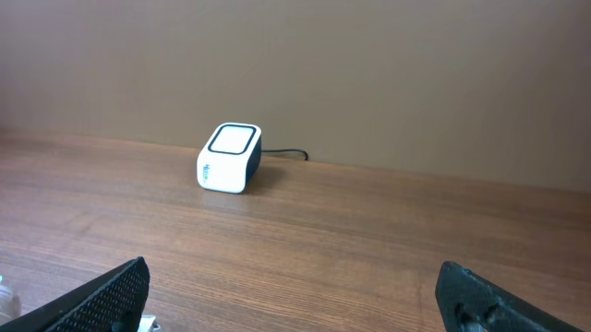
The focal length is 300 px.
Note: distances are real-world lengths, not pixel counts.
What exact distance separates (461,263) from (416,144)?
0.881 ft

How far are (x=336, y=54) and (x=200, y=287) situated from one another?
440mm

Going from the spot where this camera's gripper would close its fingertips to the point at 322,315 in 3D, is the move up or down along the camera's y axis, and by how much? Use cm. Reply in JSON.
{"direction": "down", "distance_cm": 11.5}

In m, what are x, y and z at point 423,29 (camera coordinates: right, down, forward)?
(0.219, -0.227, 0.499)

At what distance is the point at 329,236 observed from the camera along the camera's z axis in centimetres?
41.1

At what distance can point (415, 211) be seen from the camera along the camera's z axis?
472 mm

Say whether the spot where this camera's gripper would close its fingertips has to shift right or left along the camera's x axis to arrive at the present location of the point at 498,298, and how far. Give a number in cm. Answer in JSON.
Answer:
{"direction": "right", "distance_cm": 4.7}

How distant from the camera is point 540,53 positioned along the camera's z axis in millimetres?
476

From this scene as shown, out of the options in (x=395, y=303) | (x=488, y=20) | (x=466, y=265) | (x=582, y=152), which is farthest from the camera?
(x=582, y=152)

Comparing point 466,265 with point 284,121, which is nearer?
point 466,265

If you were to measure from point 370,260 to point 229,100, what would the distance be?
0.43 meters

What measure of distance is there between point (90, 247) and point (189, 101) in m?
0.37

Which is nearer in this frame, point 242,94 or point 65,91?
point 242,94

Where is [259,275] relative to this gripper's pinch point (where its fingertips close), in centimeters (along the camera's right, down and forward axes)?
(-3.7, 9.2, 24.8)

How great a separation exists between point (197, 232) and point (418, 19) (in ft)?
1.59

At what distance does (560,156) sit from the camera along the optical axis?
53.0 cm

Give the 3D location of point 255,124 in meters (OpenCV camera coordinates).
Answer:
(-0.080, -0.087, 0.639)

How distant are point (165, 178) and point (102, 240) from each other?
7.11 inches

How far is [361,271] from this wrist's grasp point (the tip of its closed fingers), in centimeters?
28.5

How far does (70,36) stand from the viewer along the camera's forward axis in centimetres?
65.2

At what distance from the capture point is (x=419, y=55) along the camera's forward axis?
0.52 metres

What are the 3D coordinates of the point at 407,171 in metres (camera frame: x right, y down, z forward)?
(0.232, 0.013, 0.605)

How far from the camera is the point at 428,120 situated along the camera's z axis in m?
0.56

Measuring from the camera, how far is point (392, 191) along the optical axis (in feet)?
1.74

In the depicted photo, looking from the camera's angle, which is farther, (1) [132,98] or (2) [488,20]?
(1) [132,98]

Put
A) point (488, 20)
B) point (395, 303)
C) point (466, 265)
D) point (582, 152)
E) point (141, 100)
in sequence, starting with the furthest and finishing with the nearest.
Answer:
point (141, 100), point (582, 152), point (488, 20), point (466, 265), point (395, 303)

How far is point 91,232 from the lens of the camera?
1.331 ft
